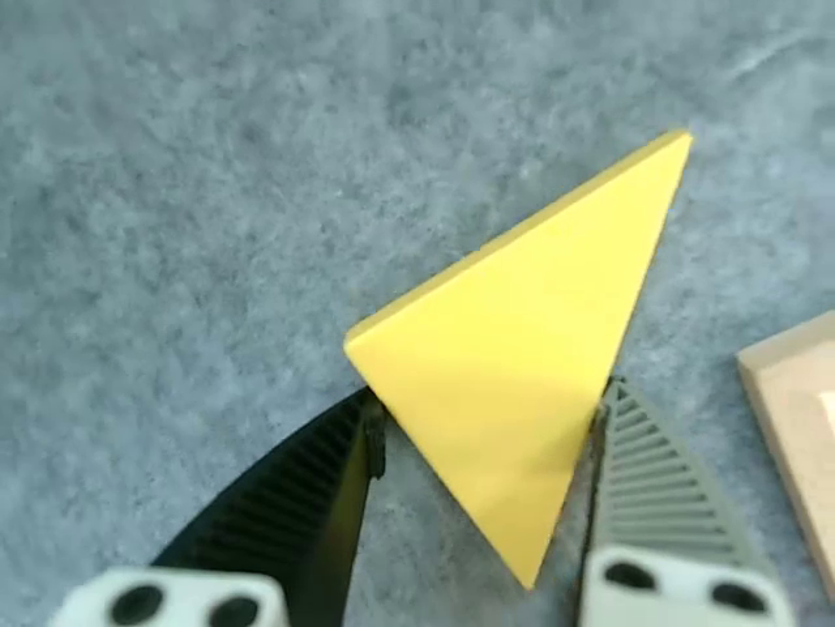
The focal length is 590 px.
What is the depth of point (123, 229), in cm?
11.1
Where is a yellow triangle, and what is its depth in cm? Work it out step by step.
Pixel: (488, 362)
Endpoints: (413, 290), (612, 362)
Size in pixels = √((612 - 413)² + (362 - 290)²) = 212 px
Actual size ≈ 3.9 cm
Distance = focal length · actual size / size in pixels = 590 · 3.9 / 212 = 10.9 cm
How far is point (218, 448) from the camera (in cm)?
12.7
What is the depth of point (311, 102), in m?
0.10
